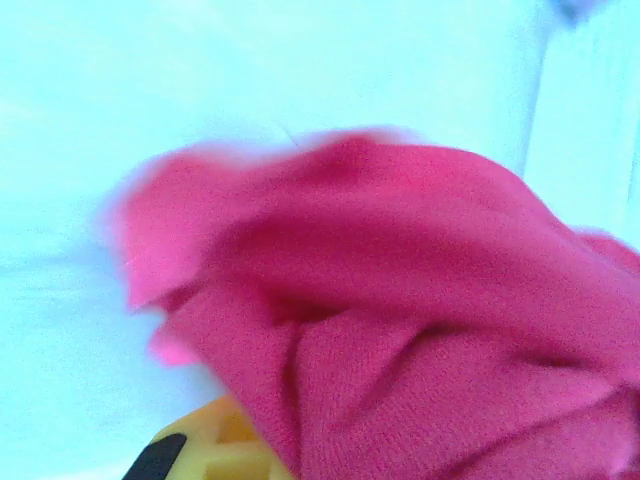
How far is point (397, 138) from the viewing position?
0.312 m

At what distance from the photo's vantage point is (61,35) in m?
0.176

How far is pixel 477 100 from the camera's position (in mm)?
377

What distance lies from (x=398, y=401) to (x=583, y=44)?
569 millimetres

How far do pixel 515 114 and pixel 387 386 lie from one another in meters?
0.432

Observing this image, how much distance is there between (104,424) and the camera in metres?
0.195

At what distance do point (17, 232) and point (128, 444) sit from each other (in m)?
0.119

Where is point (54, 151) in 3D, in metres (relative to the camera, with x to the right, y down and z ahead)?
(-0.118, -0.041, 0.177)

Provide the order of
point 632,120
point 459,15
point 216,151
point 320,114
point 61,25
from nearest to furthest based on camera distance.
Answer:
point 61,25
point 216,151
point 320,114
point 459,15
point 632,120

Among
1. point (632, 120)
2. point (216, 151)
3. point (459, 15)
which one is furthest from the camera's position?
point (632, 120)

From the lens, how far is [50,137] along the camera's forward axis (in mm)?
176

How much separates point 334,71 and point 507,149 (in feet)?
0.791

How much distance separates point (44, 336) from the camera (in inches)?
7.02

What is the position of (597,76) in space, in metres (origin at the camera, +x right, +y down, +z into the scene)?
(0.368, -0.214, 0.504)

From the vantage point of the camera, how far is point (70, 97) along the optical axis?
17.9 cm

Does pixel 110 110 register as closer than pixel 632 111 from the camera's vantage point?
Yes

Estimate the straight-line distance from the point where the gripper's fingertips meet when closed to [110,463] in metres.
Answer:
0.168

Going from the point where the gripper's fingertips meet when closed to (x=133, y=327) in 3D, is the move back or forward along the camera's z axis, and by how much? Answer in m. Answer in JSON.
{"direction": "forward", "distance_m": 0.109}

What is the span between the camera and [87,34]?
18.2cm

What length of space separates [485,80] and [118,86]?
13.33 inches

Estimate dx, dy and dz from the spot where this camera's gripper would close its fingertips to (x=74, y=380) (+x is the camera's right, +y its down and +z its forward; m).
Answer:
(-0.116, 0.032, 0.094)

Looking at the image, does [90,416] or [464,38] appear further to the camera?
[464,38]

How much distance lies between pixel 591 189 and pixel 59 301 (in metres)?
0.625

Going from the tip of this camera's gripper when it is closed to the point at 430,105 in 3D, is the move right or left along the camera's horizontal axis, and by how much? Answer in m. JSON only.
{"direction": "right", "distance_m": 0.099}

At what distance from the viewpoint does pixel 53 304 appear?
7.08 inches

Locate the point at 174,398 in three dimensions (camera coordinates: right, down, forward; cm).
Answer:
(-7.7, 8.7, 21.6)

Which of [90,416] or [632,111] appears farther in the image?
[632,111]
